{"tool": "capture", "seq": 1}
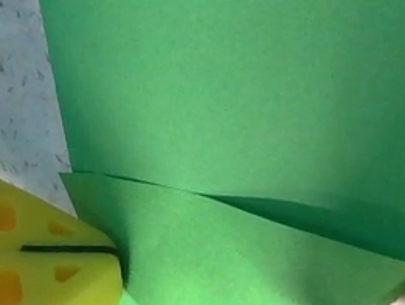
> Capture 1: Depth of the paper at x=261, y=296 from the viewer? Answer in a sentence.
The paper at x=261, y=296 sits 5 inches from the camera.
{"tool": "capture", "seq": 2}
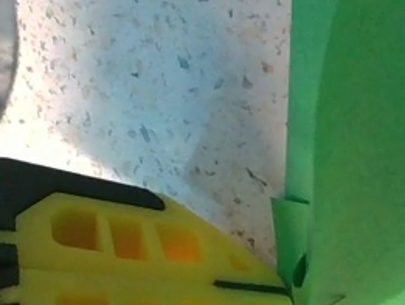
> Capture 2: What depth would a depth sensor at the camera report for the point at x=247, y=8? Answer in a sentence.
Measured from the camera, the point at x=247, y=8 is 5 inches away.
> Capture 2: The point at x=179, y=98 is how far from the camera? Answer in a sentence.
Looking through the camera, the point at x=179, y=98 is about 6 inches away.
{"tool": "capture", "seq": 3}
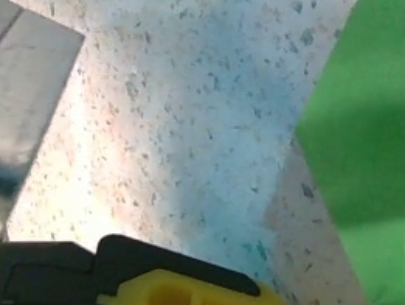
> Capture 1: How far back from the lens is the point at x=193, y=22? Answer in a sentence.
Measured from the camera, the point at x=193, y=22 is 4 inches away.
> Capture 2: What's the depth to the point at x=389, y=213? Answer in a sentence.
The point at x=389, y=213 appears at a camera distance of 4 inches.
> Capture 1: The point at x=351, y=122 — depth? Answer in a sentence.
The image puts the point at x=351, y=122 at a depth of 4 inches.
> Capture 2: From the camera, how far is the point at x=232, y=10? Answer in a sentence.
Relative to the camera, the point at x=232, y=10 sits at a depth of 5 inches.
